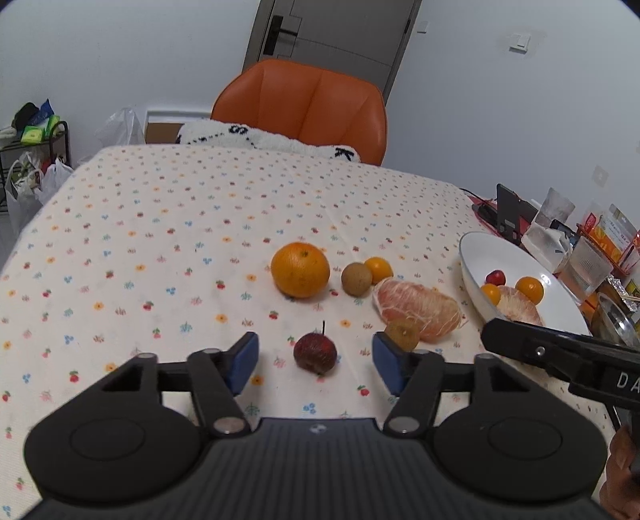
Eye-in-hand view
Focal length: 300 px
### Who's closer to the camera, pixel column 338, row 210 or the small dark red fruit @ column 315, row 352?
The small dark red fruit @ column 315, row 352.

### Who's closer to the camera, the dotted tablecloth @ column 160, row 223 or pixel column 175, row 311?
Pixel column 175, row 311.

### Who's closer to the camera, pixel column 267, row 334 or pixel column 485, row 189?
Pixel column 267, row 334.

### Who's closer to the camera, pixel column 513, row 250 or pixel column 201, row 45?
Pixel column 513, row 250.

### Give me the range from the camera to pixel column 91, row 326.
Approx. 150mm.

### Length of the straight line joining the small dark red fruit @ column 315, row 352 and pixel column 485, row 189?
Approx. 1171mm.

